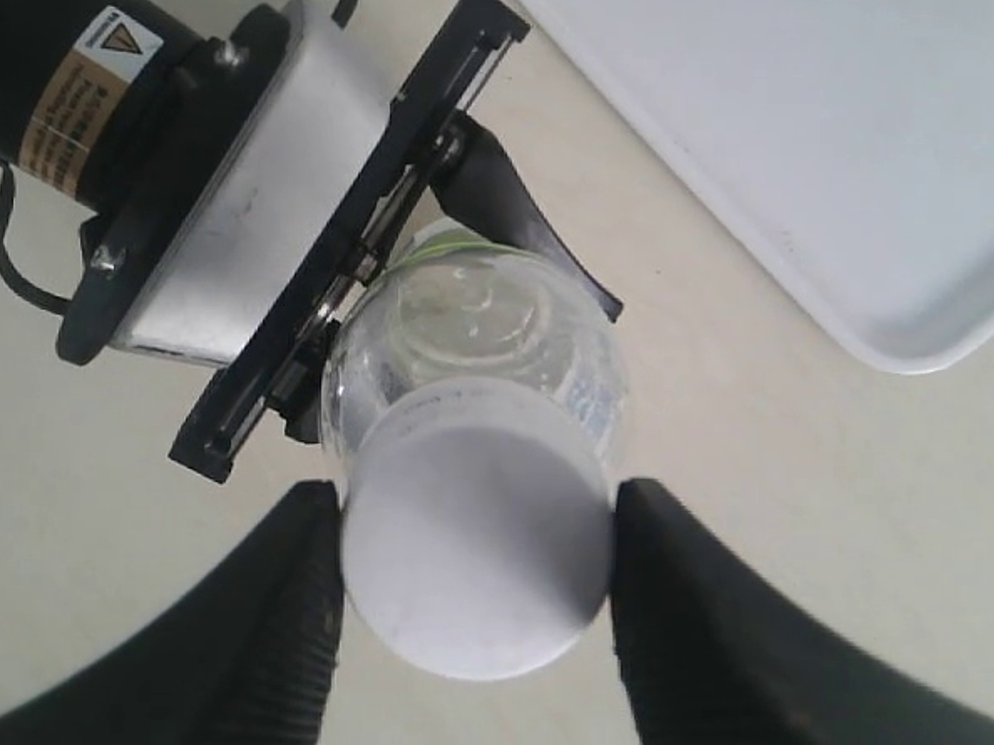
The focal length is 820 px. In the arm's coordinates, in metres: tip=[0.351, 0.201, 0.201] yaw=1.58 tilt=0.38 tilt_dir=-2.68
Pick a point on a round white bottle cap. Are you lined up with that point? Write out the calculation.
Round white bottle cap: at (476, 554)
Spot straight below the gripper: (479, 541)
Gap right in the picture ~ 0.000 m
Gap up in the picture ~ 0.001 m
Picture right, in the arm's axes = (cos(yaw), sin(yaw)) = (cos(1.58), sin(1.58)) = (-0.009, 1.000)
Picture up, in the arm's axes = (-sin(yaw), cos(yaw)) = (-1.000, -0.009)
Move = gap right * picture right + gap up * picture up = 0.000 * (-0.009, 1.000) + 0.001 * (-1.000, -0.009) = (-0.001, 0.000) m
Goal = tip + move = (0.351, 0.201) + (-0.001, 0.000) = (0.350, 0.201) m
Distance to move = sqrt((-0.001)**2 + 0.000**2) = 0.001 m
Lined up (within 0.02 m)? 0.001 < 0.02, so yes
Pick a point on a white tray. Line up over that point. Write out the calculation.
White tray: at (807, 129)
Spot straight below the gripper: (479, 541)
Gap right in the picture ~ 0.096 m
Gap up in the picture ~ 0.103 m
Picture right, in the arm's axes = (cos(yaw), sin(yaw)) = (cos(1.58), sin(1.58)) = (-0.009, 1.000)
Picture up, in the arm's axes = (-sin(yaw), cos(yaw)) = (-1.000, -0.009)
Move = gap right * picture right + gap up * picture up = 0.096 * (-0.009, 1.000) + 0.103 * (-1.000, -0.009) = (-0.104, 0.095) m
Goal = tip + move = (0.351, 0.201) + (-0.104, 0.095) = (0.247, 0.296) m
Distance to move = sqrt((-0.104)**2 + 0.095**2) = 0.141 m
Already lined up (within 0.02 m)? 0.141 >= 0.02, so no
